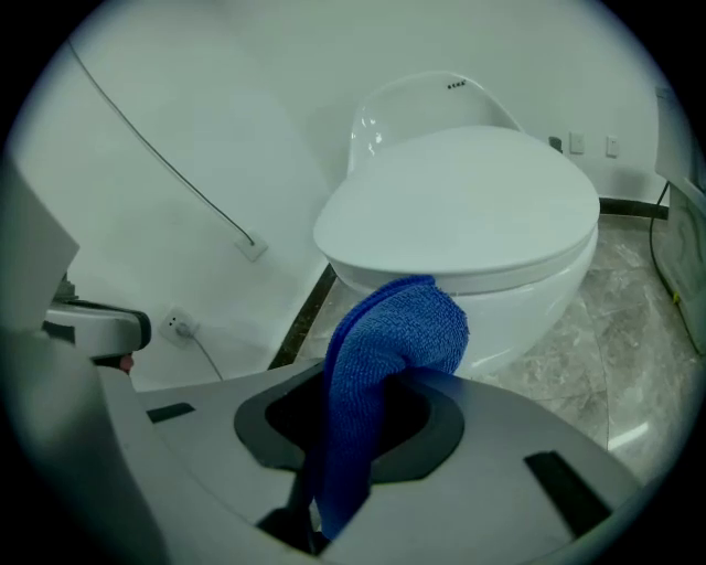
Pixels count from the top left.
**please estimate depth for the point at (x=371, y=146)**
366 millimetres

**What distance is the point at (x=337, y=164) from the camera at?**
784 millimetres

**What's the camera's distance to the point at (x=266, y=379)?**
68 millimetres

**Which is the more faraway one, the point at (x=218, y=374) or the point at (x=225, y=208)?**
the point at (x=225, y=208)

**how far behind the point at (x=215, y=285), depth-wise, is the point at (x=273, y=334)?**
140 millimetres

